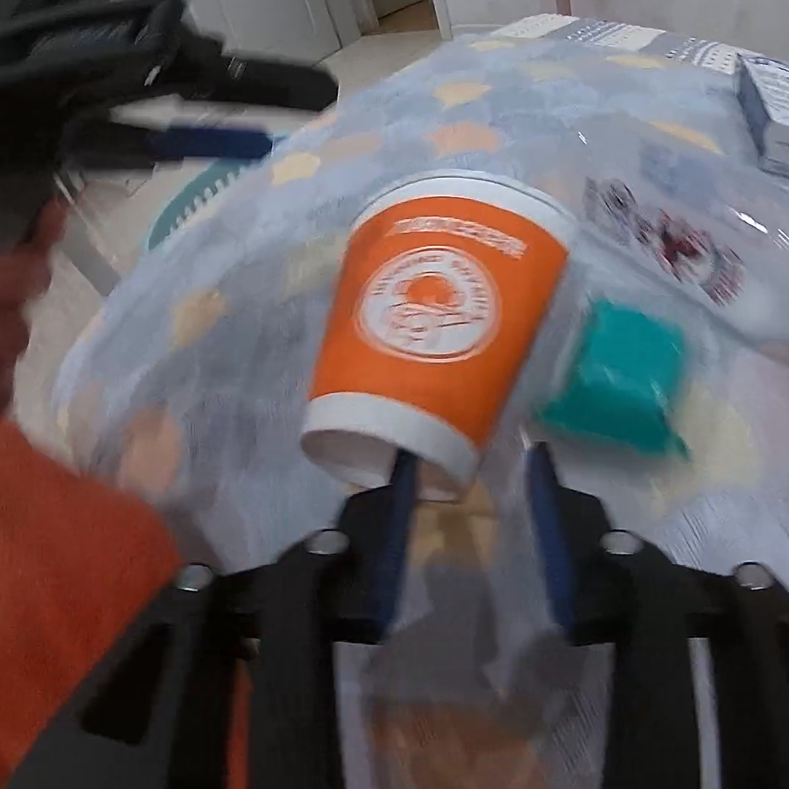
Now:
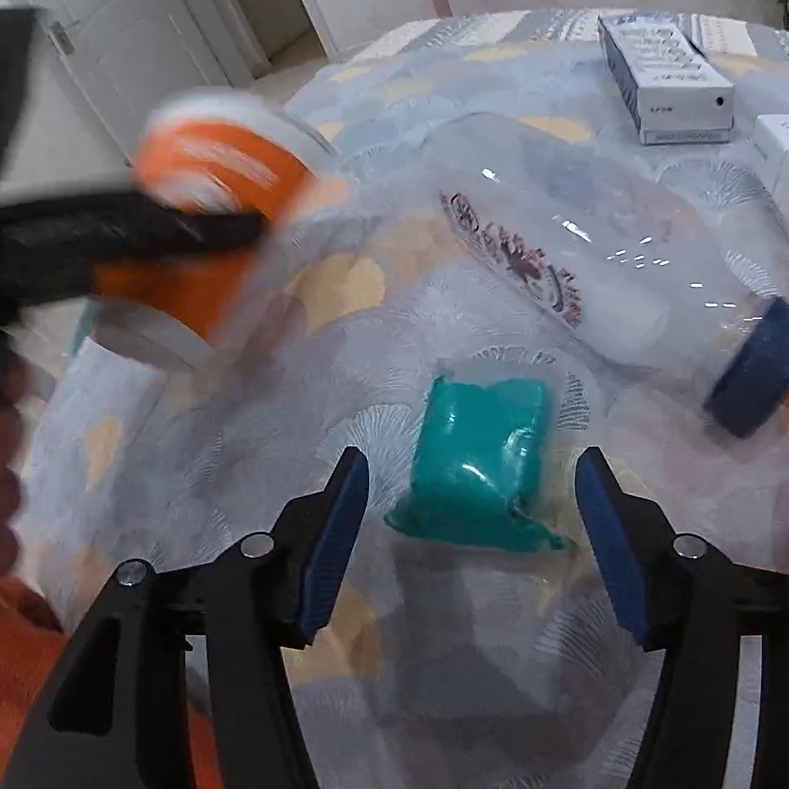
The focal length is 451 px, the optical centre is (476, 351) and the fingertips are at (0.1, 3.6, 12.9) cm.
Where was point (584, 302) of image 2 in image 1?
[743, 280]
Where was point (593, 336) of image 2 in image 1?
[734, 306]
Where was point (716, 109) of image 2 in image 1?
out of view
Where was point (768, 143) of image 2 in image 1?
out of view
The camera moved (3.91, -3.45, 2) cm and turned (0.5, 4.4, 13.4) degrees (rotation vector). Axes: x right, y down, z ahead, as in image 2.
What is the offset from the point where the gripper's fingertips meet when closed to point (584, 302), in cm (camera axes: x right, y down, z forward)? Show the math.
Match in image 1: (743, 280)
Lens distortion: too large to triangulate
Estimated depth: about 13.3 cm
Right of the camera = (x - centre x) * depth / focal length = (584 - 476) * 13.3 / 451 = 3.2 cm
Down from the camera = (y - centre y) * depth / focal length = (302 - 351) * 13.3 / 451 = -1.4 cm
From the fingertips = (right, down, depth) - fingertips = (3.2, -1.4, 13.3) - (0.1, 3.6, 12.9) = (3.1, -5.0, 0.4) cm
Would the fingertips close on that exact spot? no
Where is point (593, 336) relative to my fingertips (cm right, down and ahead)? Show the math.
Match in image 1: (734, 306)
Lens distortion: too large to triangulate
Estimated depth: about 14.0 cm
Right of the camera = (x - centre x) * depth / focal length = (593 - 476) * 14.0 / 451 = 3.6 cm
Down from the camera = (y - centre y) * depth / focal length = (336 - 351) * 14.0 / 451 = -0.5 cm
From the fingertips = (right, down, depth) - fingertips = (3.6, -0.5, 14.0) - (0.1, 3.6, 12.9) = (3.5, -4.1, 1.1) cm
Would the fingertips close on that exact spot? no
